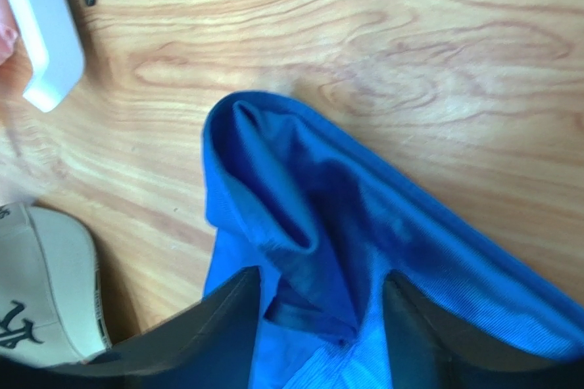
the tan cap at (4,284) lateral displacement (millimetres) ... left by 274
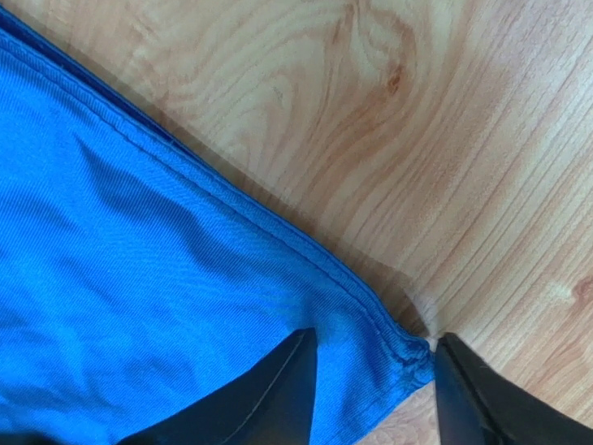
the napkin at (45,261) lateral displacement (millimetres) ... left by 93
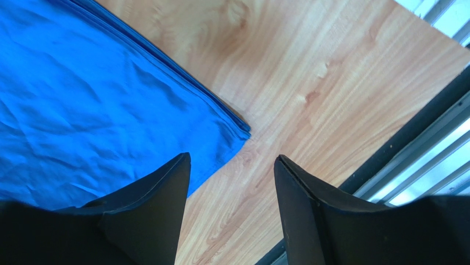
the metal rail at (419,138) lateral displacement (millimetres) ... right by 179
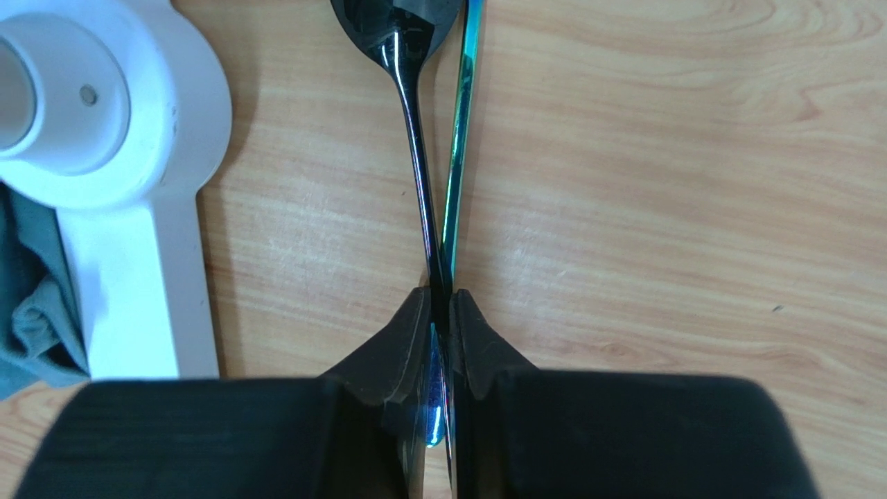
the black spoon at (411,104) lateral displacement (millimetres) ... left by 7
